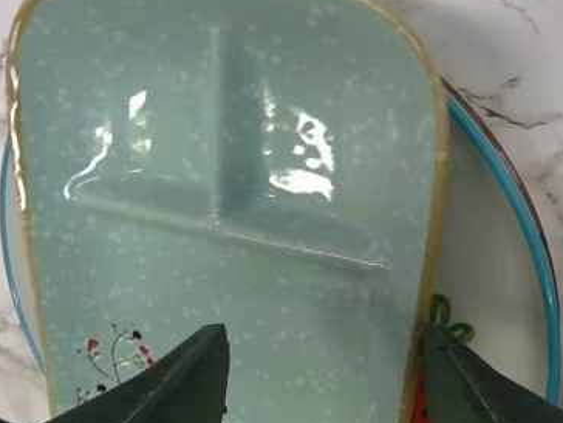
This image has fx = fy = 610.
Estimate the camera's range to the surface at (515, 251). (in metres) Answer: 0.159 metres
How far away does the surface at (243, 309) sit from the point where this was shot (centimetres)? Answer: 19.4 centimetres
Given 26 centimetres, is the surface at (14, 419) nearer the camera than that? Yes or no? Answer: no
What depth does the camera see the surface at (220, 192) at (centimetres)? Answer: 18.2 centimetres
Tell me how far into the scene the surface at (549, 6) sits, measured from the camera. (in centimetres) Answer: 15.5 centimetres
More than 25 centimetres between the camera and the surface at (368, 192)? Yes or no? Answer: no
